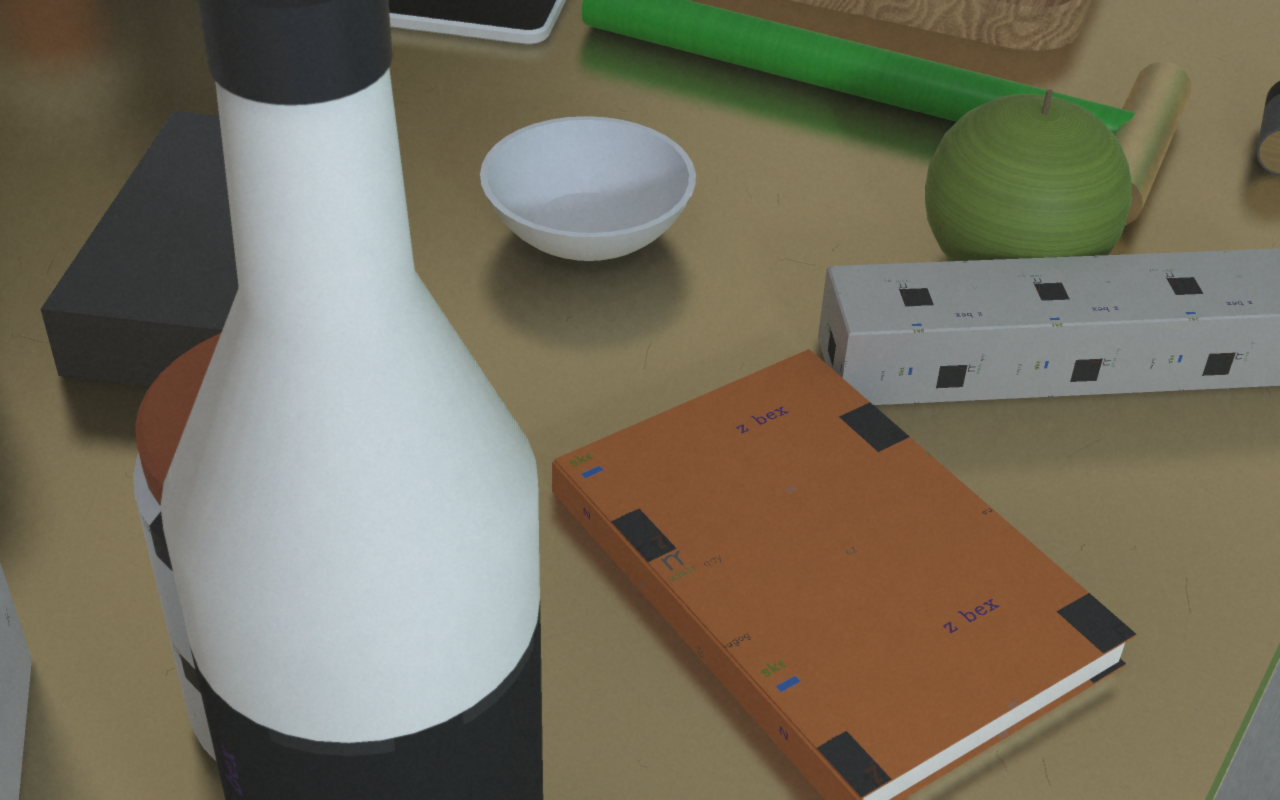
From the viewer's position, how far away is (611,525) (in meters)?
0.568

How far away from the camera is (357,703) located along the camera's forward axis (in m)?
0.324

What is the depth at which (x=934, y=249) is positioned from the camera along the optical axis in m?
0.720

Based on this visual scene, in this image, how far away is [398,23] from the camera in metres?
0.848

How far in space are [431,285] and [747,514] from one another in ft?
0.632

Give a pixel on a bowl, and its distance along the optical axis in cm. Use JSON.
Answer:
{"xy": [587, 185], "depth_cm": 73.9}

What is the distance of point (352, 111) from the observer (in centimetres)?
26.7

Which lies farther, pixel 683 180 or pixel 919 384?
pixel 683 180

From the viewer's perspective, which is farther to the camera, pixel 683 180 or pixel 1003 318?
pixel 683 180

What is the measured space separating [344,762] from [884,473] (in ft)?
0.975

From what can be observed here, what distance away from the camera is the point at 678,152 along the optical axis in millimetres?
718

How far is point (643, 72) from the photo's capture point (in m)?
0.826

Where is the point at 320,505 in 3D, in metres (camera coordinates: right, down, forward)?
(-0.058, 0.019, 0.301)

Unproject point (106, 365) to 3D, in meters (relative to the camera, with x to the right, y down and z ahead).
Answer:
(-0.204, -0.013, 0.632)

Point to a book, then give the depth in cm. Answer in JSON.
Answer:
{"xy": [839, 578], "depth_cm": 55.1}

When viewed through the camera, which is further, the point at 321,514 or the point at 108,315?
the point at 108,315

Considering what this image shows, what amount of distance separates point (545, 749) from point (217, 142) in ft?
1.071

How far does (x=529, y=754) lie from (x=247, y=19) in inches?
7.48

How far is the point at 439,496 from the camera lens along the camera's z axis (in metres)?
0.309
